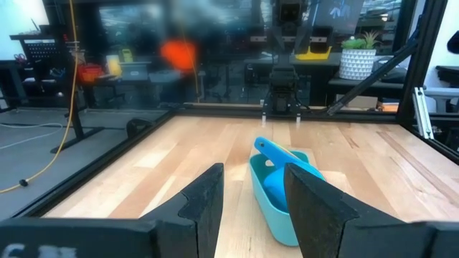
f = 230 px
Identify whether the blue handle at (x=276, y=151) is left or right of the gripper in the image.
Right.
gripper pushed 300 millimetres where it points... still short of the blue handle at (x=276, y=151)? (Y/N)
N.
